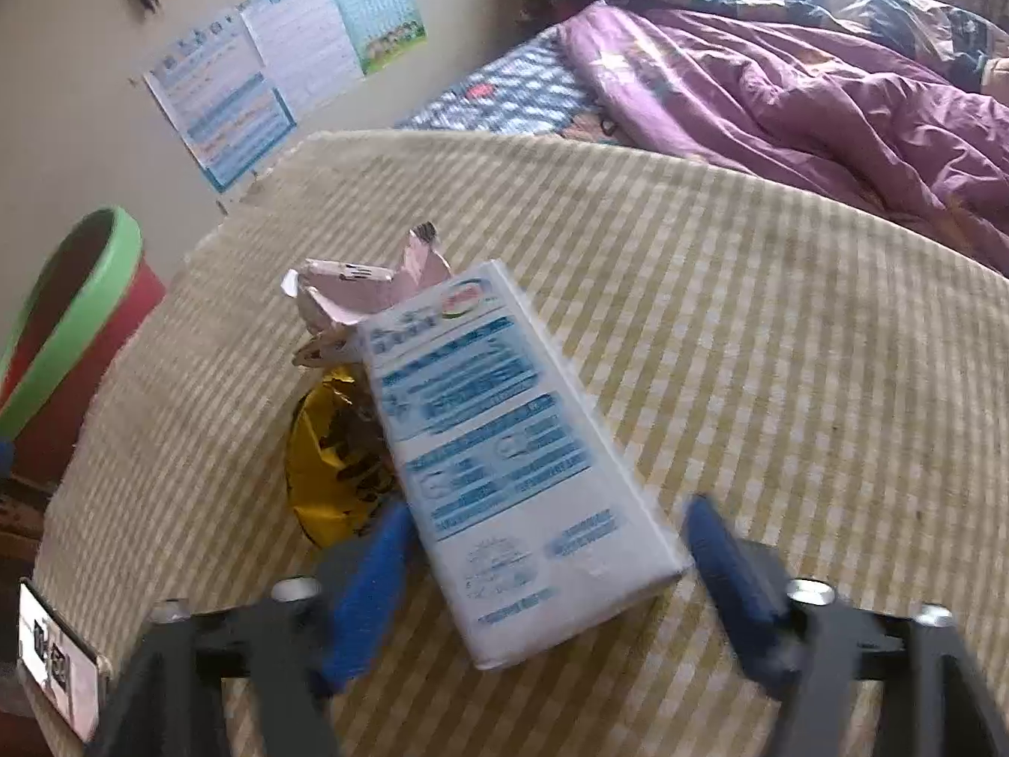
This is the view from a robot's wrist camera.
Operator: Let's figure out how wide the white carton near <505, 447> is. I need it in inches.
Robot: About 2.0 inches.
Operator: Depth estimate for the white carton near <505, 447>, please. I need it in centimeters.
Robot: About 10.6 centimeters.
